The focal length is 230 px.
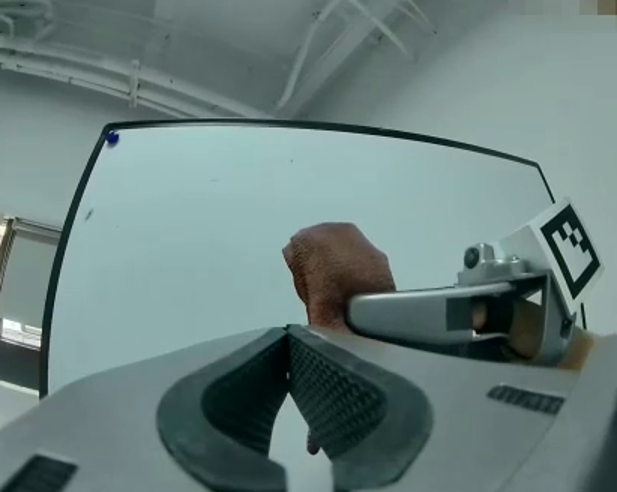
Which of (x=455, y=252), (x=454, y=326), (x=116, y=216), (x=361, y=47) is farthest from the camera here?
(x=361, y=47)

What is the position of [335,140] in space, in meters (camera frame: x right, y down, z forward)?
(0.056, -0.205, 0.413)

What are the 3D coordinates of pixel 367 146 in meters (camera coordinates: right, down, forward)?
(0.121, -0.197, 0.423)

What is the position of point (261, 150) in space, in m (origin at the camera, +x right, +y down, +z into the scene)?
(-0.083, -0.173, 0.380)

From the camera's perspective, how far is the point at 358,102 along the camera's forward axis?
1787 millimetres

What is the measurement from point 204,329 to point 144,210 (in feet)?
0.707

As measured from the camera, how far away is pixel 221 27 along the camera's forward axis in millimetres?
1405

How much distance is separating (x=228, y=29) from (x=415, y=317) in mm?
2517

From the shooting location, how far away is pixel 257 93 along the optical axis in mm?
2060

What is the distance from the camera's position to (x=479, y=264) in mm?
159

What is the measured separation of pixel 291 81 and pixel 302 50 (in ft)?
0.956

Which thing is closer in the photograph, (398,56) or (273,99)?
(398,56)

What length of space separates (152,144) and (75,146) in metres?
1.658

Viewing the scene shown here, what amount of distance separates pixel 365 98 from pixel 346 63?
573mm

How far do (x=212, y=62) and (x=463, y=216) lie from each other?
252.8 centimetres

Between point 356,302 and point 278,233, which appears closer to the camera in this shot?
point 356,302

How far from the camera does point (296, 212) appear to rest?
359 mm

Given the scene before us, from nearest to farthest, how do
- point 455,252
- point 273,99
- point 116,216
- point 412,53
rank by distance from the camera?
1. point 116,216
2. point 455,252
3. point 412,53
4. point 273,99

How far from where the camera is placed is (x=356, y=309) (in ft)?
0.469

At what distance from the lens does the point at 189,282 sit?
0.985ft

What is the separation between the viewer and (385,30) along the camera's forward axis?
1085mm

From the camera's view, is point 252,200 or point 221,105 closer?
point 252,200

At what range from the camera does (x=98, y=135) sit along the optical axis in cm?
117.3
